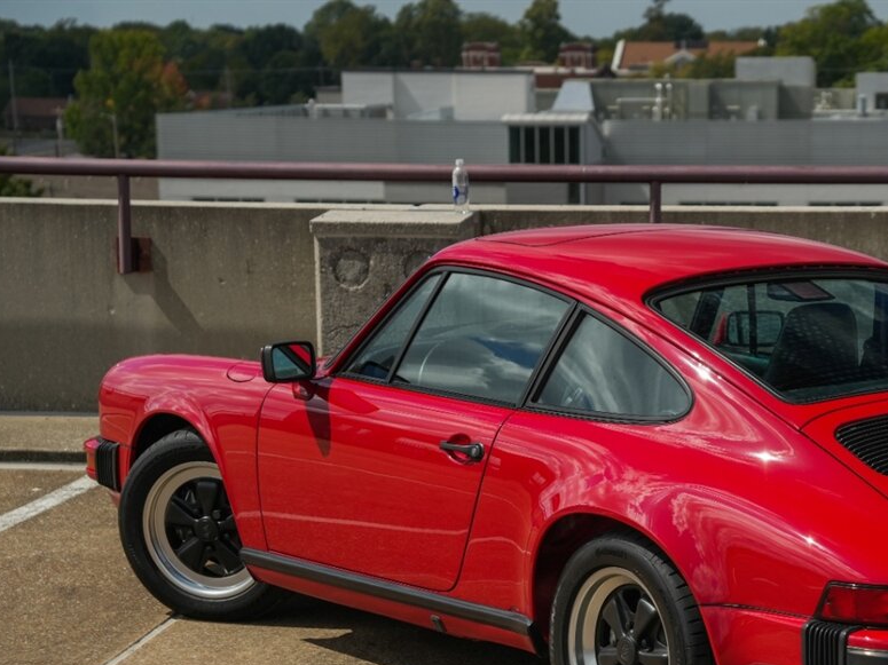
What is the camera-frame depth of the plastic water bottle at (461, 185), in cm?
887.5
